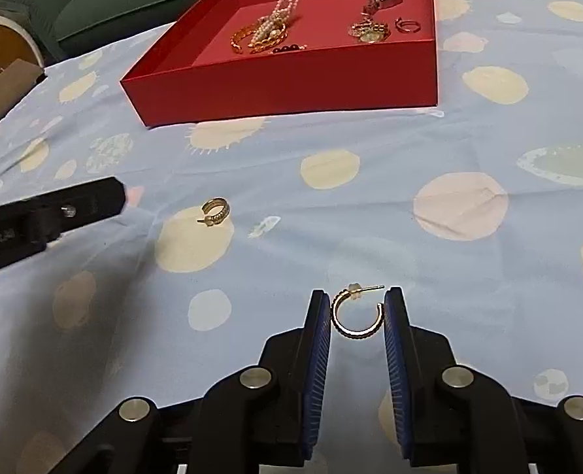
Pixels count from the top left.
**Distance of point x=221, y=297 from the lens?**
Along the camera's viewing axis, point x=221, y=297 is 0.202 metres out.

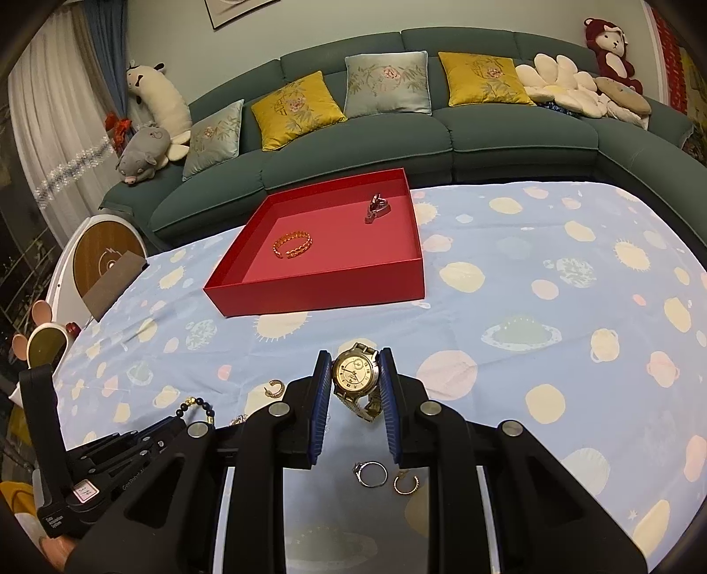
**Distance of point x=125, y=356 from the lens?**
Along the camera's viewing axis, point x=125, y=356 is 0.305 metres out.

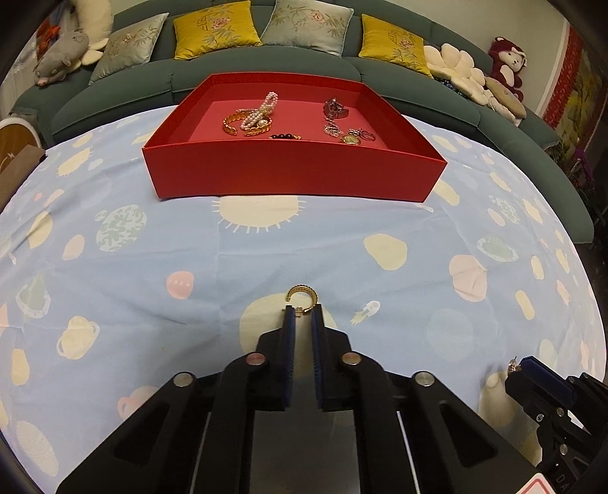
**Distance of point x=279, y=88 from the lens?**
Along the camera's viewing axis, point x=279, y=88 is 0.291 metres out.

